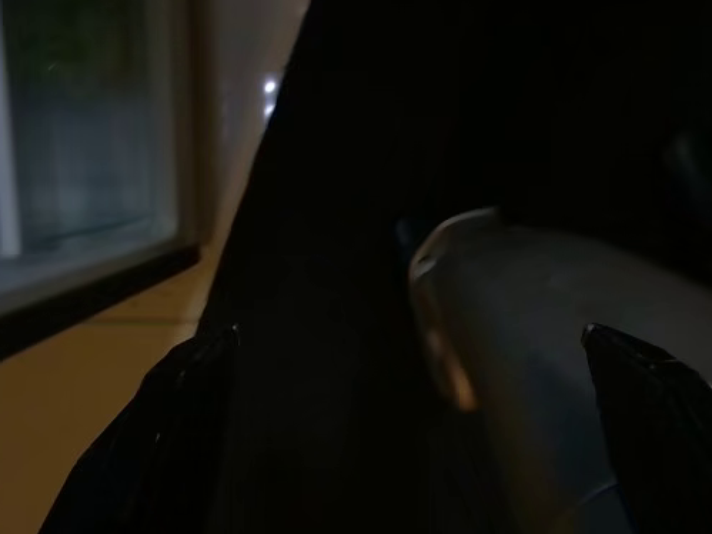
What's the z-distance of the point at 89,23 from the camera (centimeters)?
Somewhere near 43.7 cm.

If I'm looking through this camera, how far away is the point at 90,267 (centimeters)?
That's 38.1 cm.

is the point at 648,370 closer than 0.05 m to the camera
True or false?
False.

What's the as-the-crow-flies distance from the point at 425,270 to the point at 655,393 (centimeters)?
approx 23.6 cm

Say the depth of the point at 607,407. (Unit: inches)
3.9 in from the camera.

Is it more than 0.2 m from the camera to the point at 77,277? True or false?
True.

